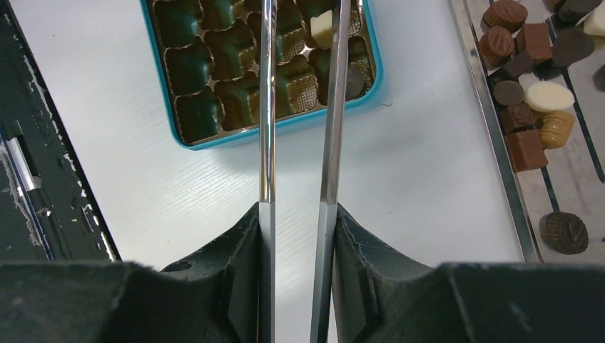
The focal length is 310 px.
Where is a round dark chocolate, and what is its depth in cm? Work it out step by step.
Pixel: (563, 232)
Opposite edges: (564, 212), (564, 254)
Apparent size = 254 - 212 = 42 px
True size: about 3.4 cm
Depth = focal length * true size / apparent size = 310 * 3.4 / 42 = 25.1 cm
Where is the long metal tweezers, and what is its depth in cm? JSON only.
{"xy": [339, 57], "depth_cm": 11.4}
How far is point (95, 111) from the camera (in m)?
0.345
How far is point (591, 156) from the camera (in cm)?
27.5
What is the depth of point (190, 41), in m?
0.275
